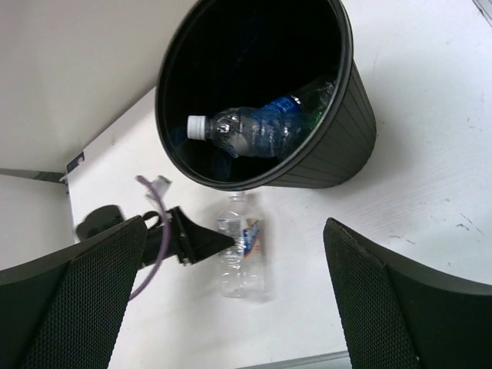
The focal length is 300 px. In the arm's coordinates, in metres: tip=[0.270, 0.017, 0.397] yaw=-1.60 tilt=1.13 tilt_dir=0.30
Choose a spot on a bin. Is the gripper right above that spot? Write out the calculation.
Bin: pixel (330, 146)
Going straight down, the gripper lands at: (380, 229)
Error right in the picture: about -0.007 m
Error up in the picture: about 0.083 m
Picture right, in the arm's axes = (cos(yaw), sin(yaw)) = (cos(-1.60), sin(-1.60)) = (-0.029, -1.000)
Picture up, in the arm's axes = (-sin(yaw), cos(yaw)) = (1.000, -0.029)
Move = error right * picture right + error up * picture up = -0.007 * (-0.029, -1.000) + 0.083 * (1.000, -0.029) = (0.083, 0.005) m
New position = tip + move = (0.270, 0.017) + (0.083, 0.005) = (0.353, 0.022) m
Length of the move = sqrt(0.083^2 + 0.005^2) = 0.083 m
Lined up (within 0.02 m)? 0.083 >= 0.02, so no
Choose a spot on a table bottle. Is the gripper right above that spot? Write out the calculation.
Table bottle: pixel (244, 254)
Going straight down, the gripper lands at: (380, 229)
Error right in the picture: about -0.219 m
Error up in the picture: about -0.045 m
Picture right, in the arm's axes = (cos(yaw), sin(yaw)) = (cos(-1.60), sin(-1.60)) = (-0.029, -1.000)
Picture up, in the arm's axes = (-sin(yaw), cos(yaw)) = (1.000, -0.029)
Move = error right * picture right + error up * picture up = -0.219 * (-0.029, -1.000) + (-0.045) * (1.000, -0.029) = (-0.039, 0.220) m
New position = tip + move = (0.270, 0.017) + (-0.039, 0.220) = (0.231, 0.237) m
Length of the move = sqrt((-0.039)^2 + 0.220^2) = 0.223 m
Lined up (within 0.02 m)? 0.223 >= 0.02, so no
